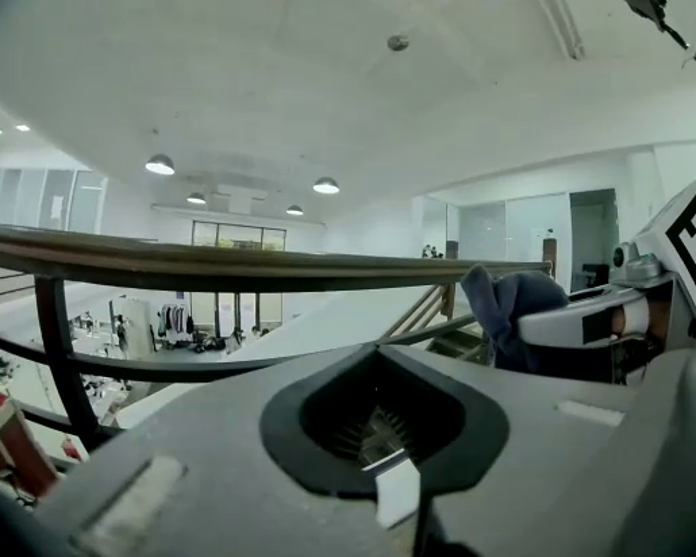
distance from the spot at x=454, y=133 to the handrail @ x=206, y=264: 343 centimetres
farther of the spot at x=295, y=275 and the handrail @ x=206, y=264: the spot at x=295, y=275
nearer the camera, the spot at x=279, y=276 or the spot at x=430, y=158: the spot at x=279, y=276
closer one (the spot at x=454, y=133, the spot at x=529, y=204): the spot at x=454, y=133
Euclidean distance the spot at x=430, y=158 to the spot at x=406, y=314: 248 centimetres
the spot at x=406, y=314 z-depth: 248 centimetres
Euclidean distance the spot at x=279, y=276 to the spot at x=295, y=275: 3 centimetres
the spot at x=362, y=73 depth value: 205 centimetres
